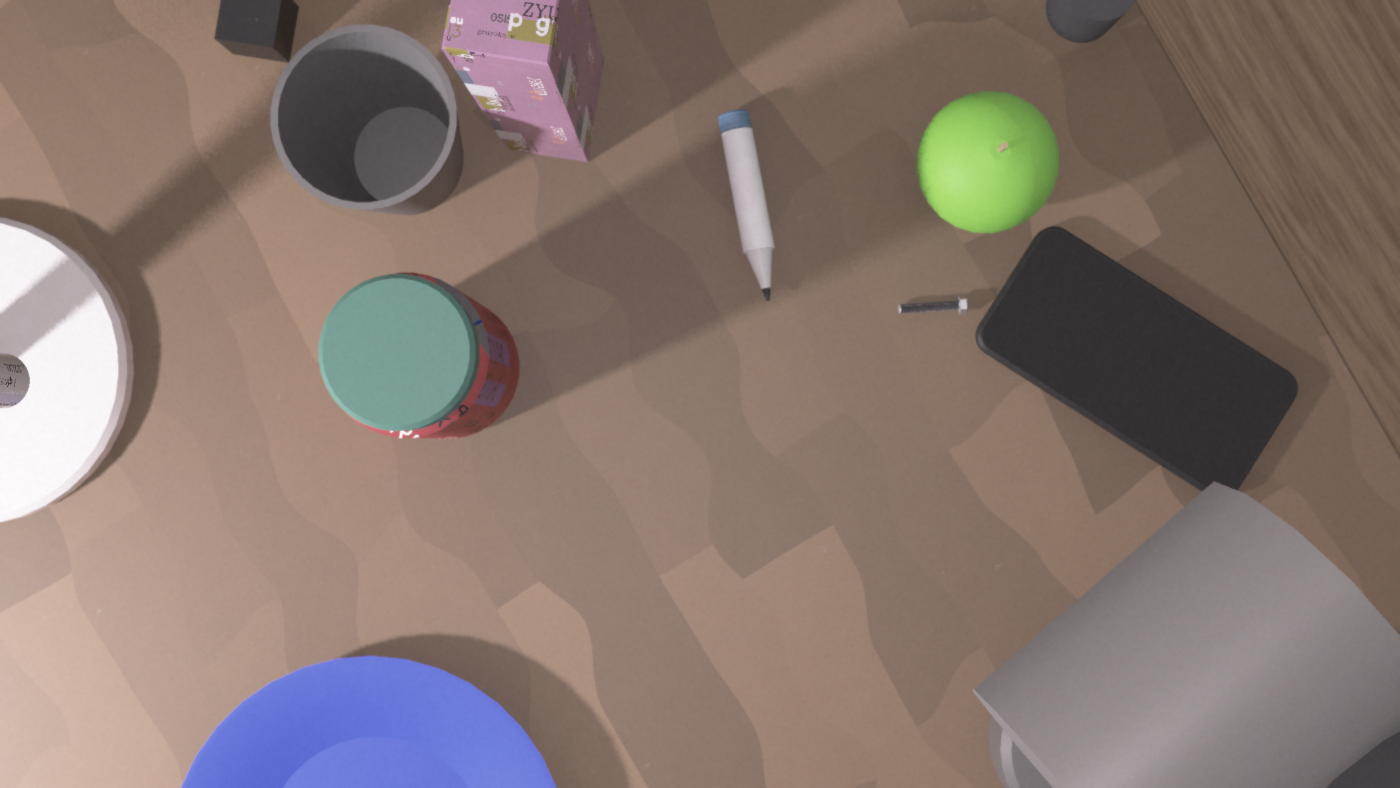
- Of the marker near 748,194 and the box near 530,70, which one is farther from the camera?
= marker
- Estimate depth: the spot at 3,93. [millimetres] A rough figure will do.
= 708
- Distance of the phone near 1136,361 from the lens, in millimetres? A rough figure will do.
= 695
- Guess how far the bolt near 936,306 is from the lens. [millimetres] A rough figure will do.
= 698
- Please report the distance between the lens and the spot at 1112,391. [millimetres] A rough figure will do.
= 695
